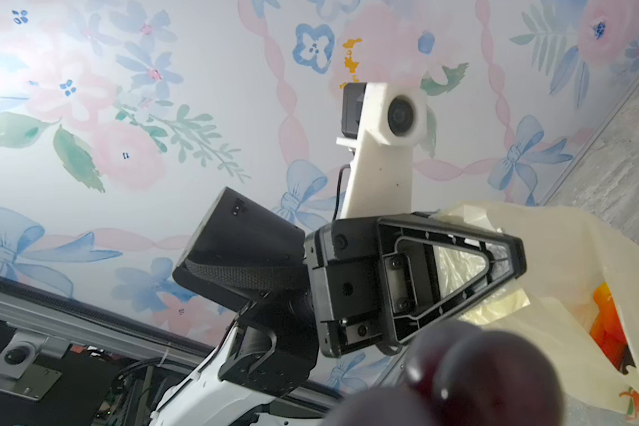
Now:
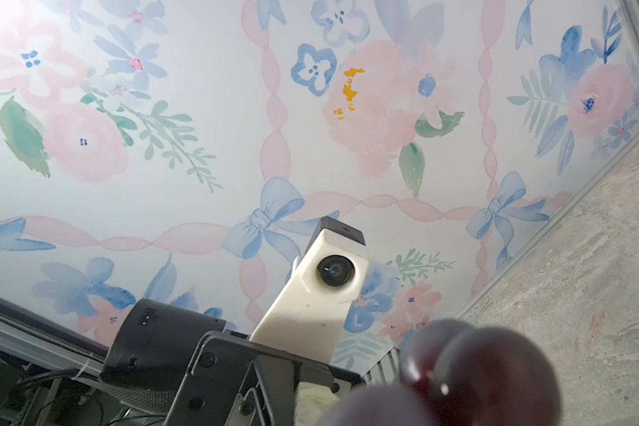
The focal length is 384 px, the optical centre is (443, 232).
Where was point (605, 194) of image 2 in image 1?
[626, 121]
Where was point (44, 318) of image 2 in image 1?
[126, 317]
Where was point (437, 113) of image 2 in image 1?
[440, 69]
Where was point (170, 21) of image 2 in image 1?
[177, 27]
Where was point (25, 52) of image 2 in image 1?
[62, 82]
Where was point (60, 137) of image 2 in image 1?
[106, 154]
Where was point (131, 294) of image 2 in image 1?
hidden
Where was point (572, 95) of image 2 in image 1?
[580, 23]
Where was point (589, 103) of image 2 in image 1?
[599, 27]
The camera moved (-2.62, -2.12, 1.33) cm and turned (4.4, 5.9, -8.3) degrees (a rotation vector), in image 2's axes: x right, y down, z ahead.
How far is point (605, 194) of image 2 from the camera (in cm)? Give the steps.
Match in image 1: (626, 121)
Lens distortion: small, but non-square pixels can throw off triangulation
Depth ≈ 68.7 cm
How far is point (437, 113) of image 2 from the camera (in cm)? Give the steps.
Match in image 1: (440, 69)
Lens distortion: small, but non-square pixels can throw off triangulation
Depth ≈ 62.4 cm
